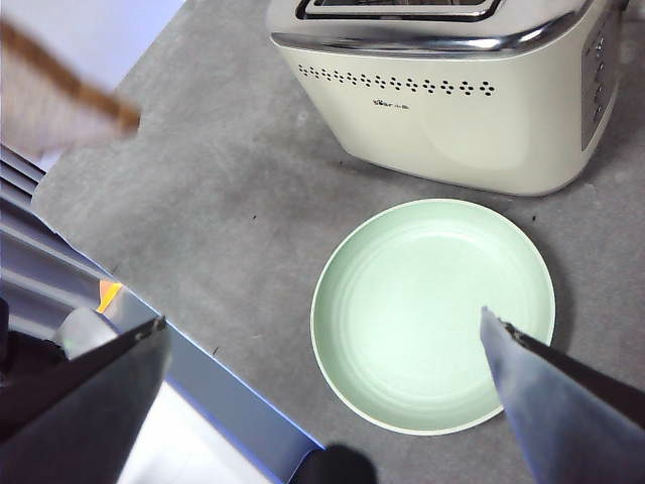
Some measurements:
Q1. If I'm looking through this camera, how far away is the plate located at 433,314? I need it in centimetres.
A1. 39

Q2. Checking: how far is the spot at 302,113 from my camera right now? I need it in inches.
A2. 23

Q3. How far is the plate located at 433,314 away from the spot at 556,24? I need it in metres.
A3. 0.23

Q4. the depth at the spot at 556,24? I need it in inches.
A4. 10

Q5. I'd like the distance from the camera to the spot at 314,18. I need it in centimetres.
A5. 35

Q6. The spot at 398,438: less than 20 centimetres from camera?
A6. no

